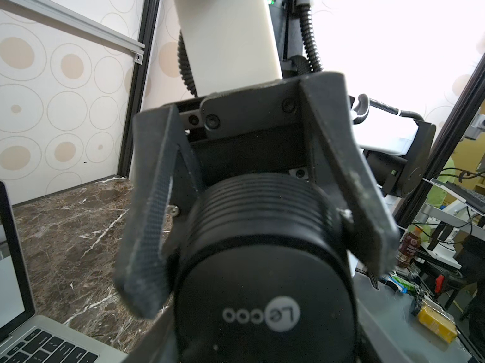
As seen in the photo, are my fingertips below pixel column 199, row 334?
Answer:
no
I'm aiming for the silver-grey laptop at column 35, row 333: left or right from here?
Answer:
left
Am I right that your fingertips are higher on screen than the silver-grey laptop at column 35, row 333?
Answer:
yes
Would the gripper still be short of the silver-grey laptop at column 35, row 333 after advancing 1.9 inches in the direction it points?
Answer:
yes
